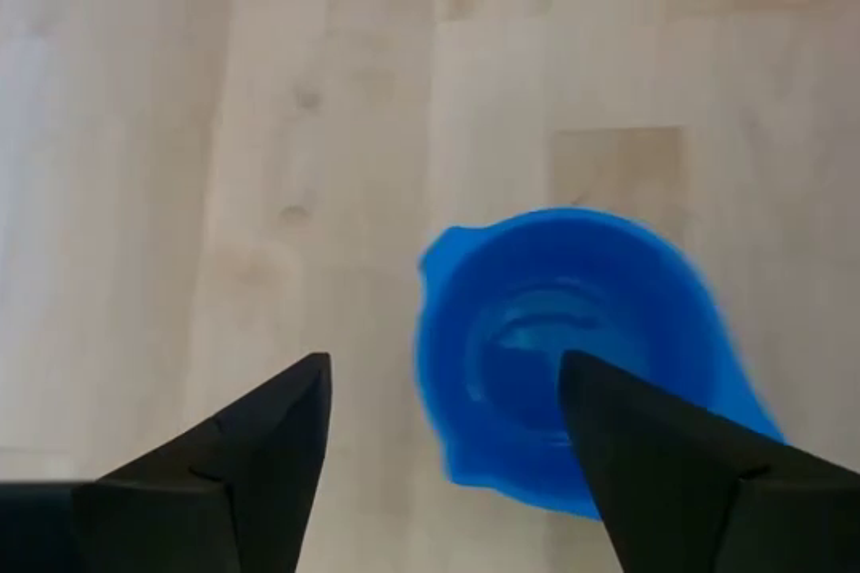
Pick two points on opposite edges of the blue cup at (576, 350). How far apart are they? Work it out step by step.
Real size ≈ 7.9 cm
Edges: (429, 413), (709, 294)
Size in pixels = √((709 − 429)² + (413 − 294)²) = 304 px
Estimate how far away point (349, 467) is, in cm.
18.6
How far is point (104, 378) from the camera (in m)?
0.210
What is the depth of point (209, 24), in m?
0.233
